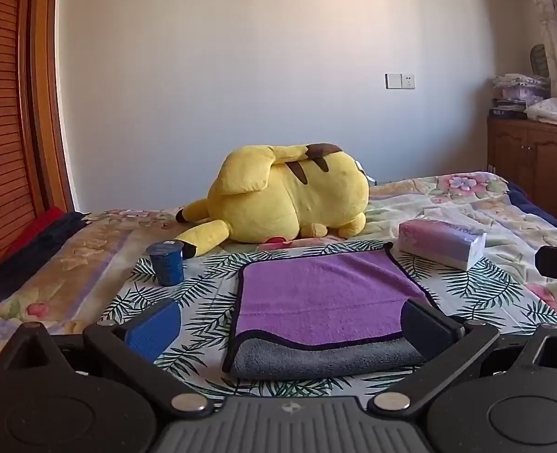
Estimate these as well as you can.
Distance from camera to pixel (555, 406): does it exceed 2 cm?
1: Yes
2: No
1

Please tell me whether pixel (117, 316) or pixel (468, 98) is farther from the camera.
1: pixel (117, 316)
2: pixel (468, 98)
2

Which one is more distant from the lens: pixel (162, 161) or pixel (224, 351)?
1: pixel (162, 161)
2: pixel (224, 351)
1

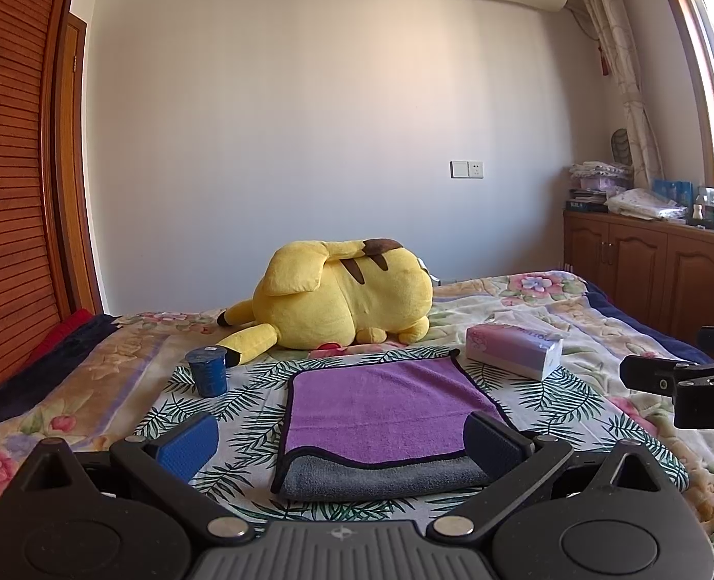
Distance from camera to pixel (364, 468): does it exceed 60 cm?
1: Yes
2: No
2

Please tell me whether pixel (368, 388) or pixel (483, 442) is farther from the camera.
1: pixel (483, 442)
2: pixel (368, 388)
2

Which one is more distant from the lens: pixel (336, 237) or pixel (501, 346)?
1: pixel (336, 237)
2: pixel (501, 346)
1

